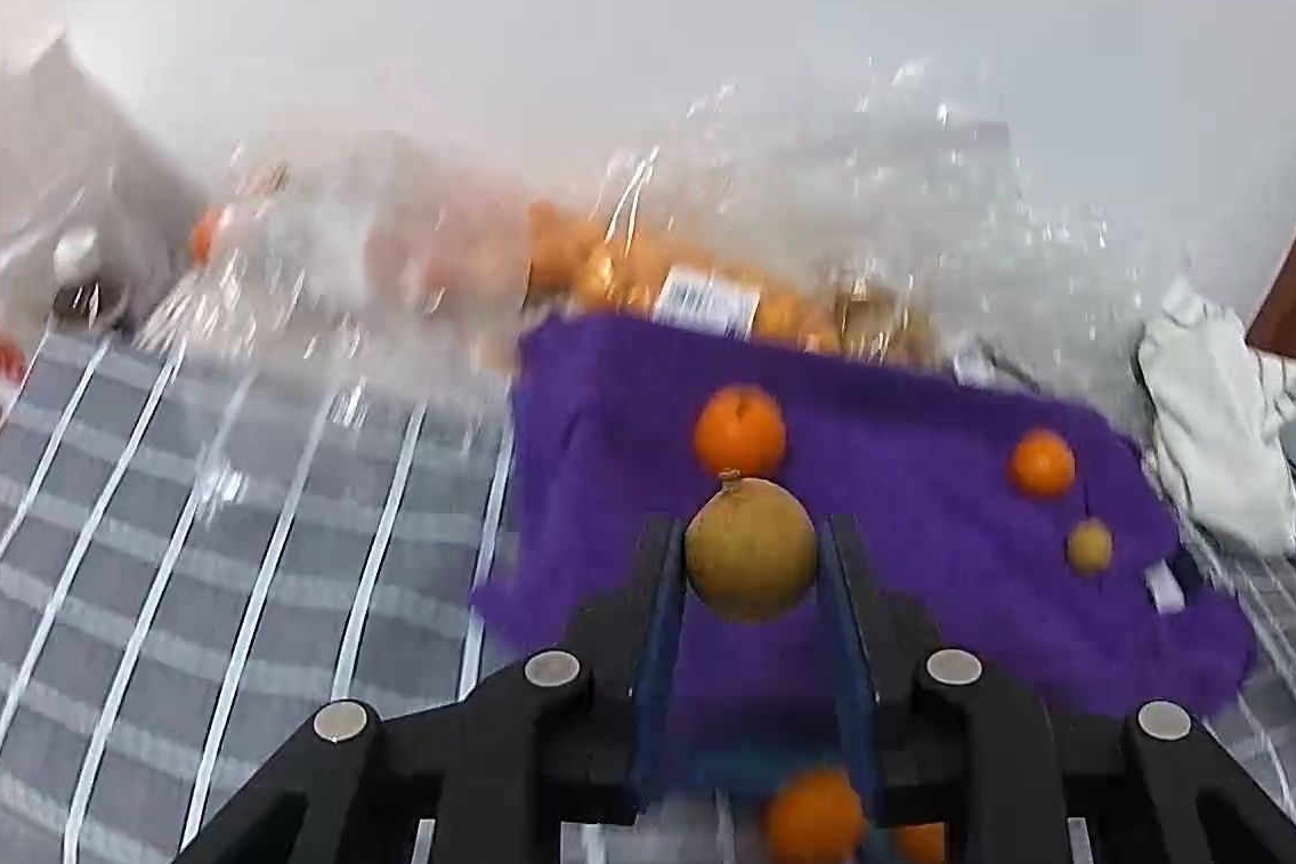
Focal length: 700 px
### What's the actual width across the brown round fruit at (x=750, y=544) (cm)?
2.2 centimeters

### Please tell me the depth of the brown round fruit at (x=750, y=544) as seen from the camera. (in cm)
11.1 centimeters

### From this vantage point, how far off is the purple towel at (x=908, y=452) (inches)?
15.1 inches

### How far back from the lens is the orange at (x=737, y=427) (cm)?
31.1 centimeters

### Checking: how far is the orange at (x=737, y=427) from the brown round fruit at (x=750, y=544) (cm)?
20.0 centimeters

